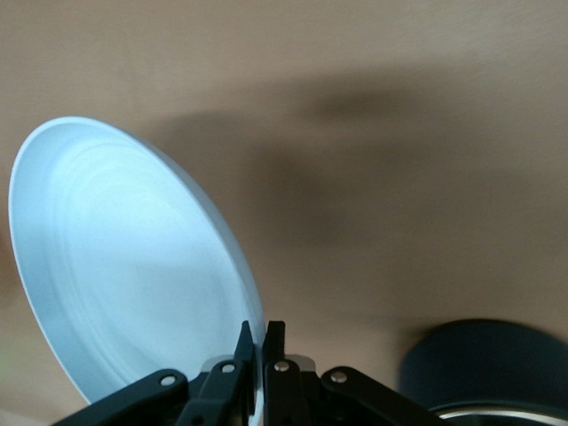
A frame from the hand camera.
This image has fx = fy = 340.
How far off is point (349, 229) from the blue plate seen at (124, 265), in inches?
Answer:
6.7
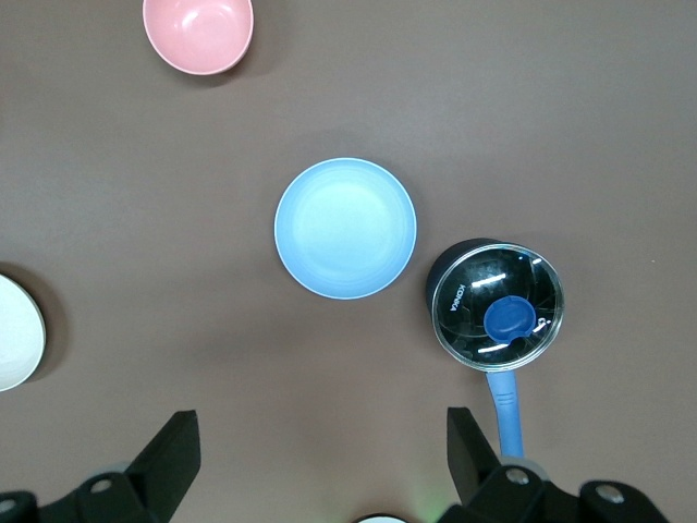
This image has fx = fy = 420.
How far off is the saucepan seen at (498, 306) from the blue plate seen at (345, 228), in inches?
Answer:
9.4
